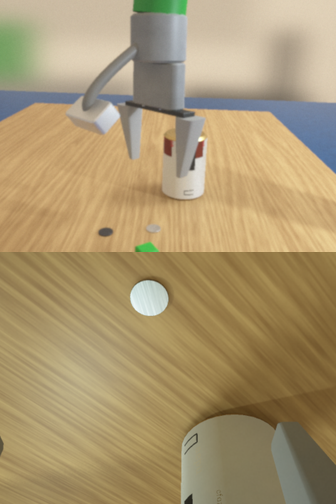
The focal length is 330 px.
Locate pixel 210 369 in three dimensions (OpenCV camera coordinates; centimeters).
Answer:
(2.7, -0.5, 21.0)

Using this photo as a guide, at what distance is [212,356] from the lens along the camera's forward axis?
0.668ft

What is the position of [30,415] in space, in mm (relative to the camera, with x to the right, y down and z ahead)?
(-101, 28, 243)

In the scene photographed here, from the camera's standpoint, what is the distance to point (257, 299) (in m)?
0.179

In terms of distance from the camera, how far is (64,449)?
26.6cm

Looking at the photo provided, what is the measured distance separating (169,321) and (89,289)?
48mm

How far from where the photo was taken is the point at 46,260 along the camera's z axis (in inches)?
6.71

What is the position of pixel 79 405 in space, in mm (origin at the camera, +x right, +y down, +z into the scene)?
(-63, 20, 235)

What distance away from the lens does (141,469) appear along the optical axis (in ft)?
0.915

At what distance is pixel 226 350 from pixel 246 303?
32mm

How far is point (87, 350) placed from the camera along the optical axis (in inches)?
8.05

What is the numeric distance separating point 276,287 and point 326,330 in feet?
0.141

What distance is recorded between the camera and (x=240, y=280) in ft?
0.566

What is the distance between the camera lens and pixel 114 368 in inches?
8.37

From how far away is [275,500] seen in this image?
0.179 m
